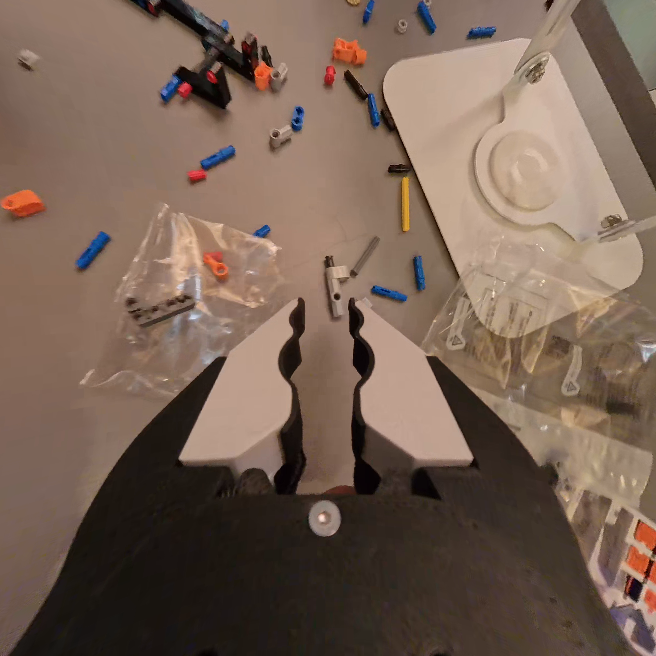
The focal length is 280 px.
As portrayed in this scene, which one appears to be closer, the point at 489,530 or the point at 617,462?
the point at 489,530

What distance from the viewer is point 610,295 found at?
0.698ft

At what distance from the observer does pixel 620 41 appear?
0.260 metres

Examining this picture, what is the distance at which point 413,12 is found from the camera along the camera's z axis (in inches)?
8.76

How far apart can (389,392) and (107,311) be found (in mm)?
168

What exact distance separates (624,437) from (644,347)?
7.0 centimetres

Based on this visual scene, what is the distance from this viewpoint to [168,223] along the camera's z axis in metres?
0.170

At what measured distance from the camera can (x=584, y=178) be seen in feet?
0.745

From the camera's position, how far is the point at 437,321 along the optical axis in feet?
0.629

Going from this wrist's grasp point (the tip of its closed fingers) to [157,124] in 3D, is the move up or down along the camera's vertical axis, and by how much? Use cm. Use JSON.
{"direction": "up", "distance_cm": 11.6}

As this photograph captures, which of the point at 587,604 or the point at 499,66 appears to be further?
the point at 499,66

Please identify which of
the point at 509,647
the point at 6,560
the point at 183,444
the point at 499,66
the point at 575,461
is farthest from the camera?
the point at 499,66

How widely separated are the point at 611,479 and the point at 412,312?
0.184 meters

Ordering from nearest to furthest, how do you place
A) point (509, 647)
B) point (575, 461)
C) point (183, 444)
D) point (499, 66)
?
point (509, 647) < point (183, 444) < point (575, 461) < point (499, 66)

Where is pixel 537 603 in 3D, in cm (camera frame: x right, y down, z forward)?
(3.1, 4.0, 4.1)

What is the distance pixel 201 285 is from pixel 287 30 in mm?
199

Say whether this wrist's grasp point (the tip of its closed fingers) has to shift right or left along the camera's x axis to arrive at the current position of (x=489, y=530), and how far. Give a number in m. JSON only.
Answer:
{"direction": "right", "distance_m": 0.029}

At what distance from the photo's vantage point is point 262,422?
2.80 inches

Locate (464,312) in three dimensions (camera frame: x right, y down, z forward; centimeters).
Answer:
(9.7, -1.1, 19.4)

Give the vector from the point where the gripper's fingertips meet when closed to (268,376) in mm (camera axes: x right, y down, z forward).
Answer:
(-19, 30, -68)

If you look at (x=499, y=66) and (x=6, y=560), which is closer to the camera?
(x=6, y=560)

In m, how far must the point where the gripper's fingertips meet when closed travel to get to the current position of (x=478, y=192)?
0.154

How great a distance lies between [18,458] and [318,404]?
15.9cm

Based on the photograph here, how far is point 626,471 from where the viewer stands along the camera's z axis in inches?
7.75

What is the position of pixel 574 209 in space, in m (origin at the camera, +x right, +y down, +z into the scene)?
(0.196, -0.094, 0.219)

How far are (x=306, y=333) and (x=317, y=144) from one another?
0.135 meters

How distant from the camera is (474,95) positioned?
21.9 centimetres
